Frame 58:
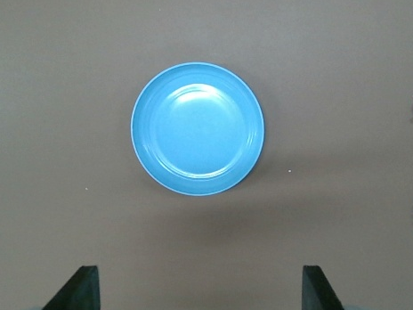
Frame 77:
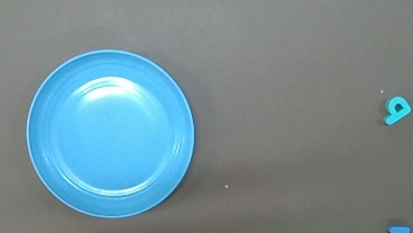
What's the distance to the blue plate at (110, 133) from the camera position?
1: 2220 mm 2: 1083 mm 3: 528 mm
3

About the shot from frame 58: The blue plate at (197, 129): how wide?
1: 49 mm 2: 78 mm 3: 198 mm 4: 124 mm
3

